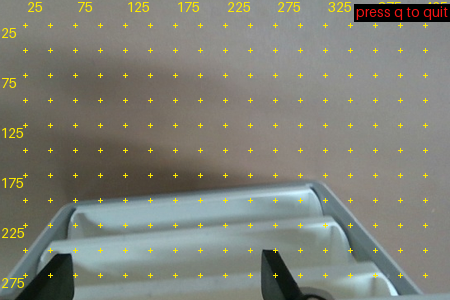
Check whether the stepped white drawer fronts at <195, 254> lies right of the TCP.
yep
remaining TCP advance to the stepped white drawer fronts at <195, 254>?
10.4cm from the fingertips.
